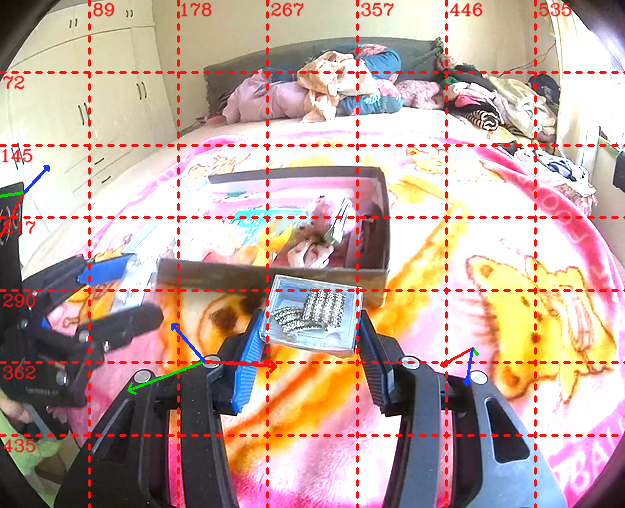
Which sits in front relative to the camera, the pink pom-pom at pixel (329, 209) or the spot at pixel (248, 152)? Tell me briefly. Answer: The pink pom-pom at pixel (329, 209) is the nearer one.
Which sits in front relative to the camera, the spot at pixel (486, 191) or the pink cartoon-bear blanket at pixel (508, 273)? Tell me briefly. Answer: Closer: the pink cartoon-bear blanket at pixel (508, 273)
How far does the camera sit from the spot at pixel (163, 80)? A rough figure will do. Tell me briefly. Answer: The depth is 1902 millimetres.
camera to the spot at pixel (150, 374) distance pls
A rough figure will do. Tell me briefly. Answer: Roughly 63 millimetres.
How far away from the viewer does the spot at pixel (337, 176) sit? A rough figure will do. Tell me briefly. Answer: The camera is 348 millimetres from the spot at pixel (337, 176).
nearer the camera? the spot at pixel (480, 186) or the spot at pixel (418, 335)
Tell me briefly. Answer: The spot at pixel (418, 335) is in front.
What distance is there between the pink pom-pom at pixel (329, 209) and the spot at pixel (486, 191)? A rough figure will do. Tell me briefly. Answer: About 304 millimetres.
